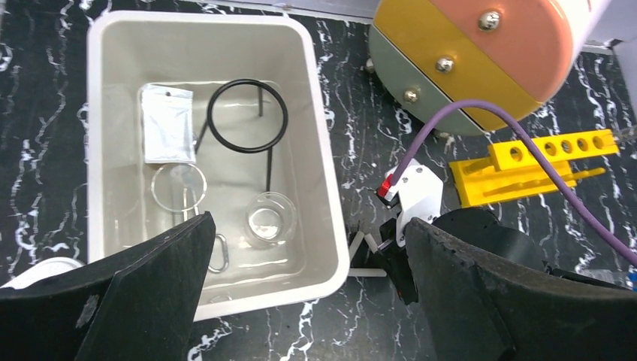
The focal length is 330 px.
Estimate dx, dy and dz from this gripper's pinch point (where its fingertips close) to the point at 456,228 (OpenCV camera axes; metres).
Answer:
(0.113, 0.016, 0.099)

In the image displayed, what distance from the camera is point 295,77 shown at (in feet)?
1.238

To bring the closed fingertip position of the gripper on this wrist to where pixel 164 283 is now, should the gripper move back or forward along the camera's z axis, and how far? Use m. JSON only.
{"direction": "back", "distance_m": 0.046}

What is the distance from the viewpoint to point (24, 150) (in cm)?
38.7

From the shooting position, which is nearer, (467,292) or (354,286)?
(467,292)

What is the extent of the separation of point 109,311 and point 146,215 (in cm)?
33.2

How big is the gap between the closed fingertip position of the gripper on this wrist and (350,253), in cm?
31.2

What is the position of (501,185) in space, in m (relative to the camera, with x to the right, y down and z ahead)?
(0.302, 0.003, 0.517)

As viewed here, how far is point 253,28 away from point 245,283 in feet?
0.959

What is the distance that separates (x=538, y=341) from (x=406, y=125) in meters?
0.489

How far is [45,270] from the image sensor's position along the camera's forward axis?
35.8 centimetres

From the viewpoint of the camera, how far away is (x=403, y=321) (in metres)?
0.445

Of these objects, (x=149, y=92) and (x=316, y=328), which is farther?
(x=316, y=328)

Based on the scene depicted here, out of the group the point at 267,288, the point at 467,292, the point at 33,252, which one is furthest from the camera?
the point at 33,252

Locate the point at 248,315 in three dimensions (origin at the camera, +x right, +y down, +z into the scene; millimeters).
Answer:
(-80, 163, 401)

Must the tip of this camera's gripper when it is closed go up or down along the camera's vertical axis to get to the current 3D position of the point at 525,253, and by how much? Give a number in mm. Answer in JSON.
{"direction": "down", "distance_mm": 29}

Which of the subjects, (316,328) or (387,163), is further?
(387,163)

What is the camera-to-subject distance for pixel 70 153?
1.304ft

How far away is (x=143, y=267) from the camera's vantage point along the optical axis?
0.090 meters

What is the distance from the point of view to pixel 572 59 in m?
0.322

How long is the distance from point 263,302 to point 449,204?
35.4 centimetres

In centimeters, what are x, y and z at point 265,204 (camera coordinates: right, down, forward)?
(-6.3, 2.7, 43.6)

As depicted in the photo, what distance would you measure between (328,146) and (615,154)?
645mm

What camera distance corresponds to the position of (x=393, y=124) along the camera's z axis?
51.9 cm

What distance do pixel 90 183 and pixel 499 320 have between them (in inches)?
11.72

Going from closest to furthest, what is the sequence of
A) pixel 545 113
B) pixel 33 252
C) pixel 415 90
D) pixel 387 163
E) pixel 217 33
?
pixel 217 33, pixel 33 252, pixel 415 90, pixel 387 163, pixel 545 113

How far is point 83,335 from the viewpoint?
0.220 ft
